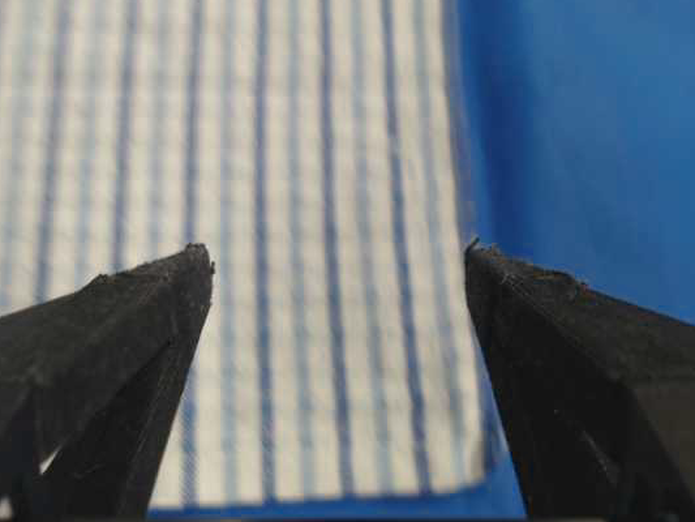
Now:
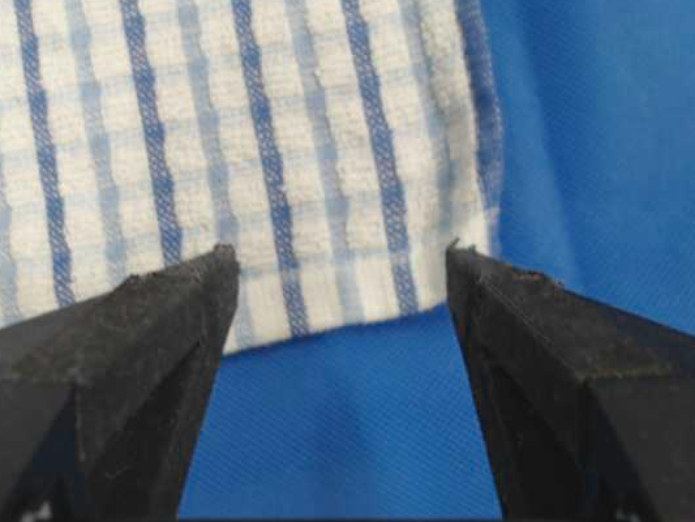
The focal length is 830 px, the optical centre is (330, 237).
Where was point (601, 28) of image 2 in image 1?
hidden
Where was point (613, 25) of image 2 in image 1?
hidden
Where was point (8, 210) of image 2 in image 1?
hidden
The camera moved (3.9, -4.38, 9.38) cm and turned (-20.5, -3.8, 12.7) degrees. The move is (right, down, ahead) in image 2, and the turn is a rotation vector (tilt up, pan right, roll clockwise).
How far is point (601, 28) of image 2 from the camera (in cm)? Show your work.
Match in image 1: hidden, so can't triangulate
Estimated depth: about 19.9 cm
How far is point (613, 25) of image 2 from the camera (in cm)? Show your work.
Match in image 1: hidden, so can't triangulate
Estimated depth: about 19.9 cm
